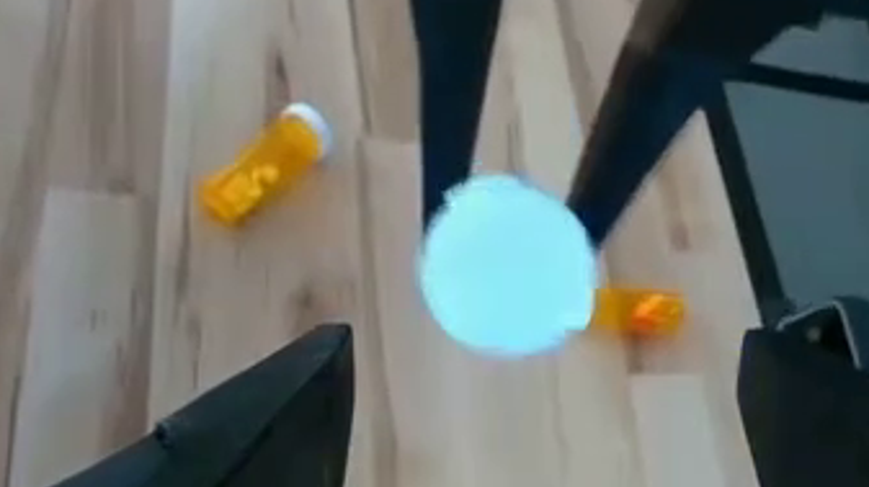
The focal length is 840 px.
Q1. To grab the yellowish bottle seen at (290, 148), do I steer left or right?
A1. left

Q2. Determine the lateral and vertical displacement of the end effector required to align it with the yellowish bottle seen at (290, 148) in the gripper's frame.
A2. left: 100 millimetres; down: 41 millimetres

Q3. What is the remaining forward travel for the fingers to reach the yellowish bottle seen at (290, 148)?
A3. 270 millimetres

